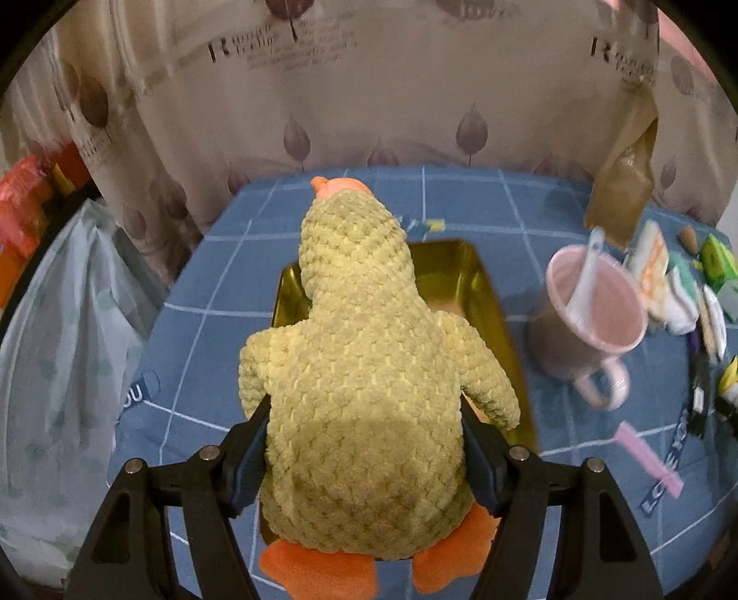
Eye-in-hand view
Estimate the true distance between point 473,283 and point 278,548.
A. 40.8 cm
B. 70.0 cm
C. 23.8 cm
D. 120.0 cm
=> C. 23.8 cm
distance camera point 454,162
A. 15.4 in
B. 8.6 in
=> A. 15.4 in
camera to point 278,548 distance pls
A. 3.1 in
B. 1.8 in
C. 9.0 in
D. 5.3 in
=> A. 3.1 in
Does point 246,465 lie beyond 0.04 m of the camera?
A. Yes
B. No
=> A. Yes
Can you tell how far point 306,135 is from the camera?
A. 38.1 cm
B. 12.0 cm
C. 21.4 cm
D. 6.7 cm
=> A. 38.1 cm
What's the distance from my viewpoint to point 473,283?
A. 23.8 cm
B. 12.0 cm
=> A. 23.8 cm
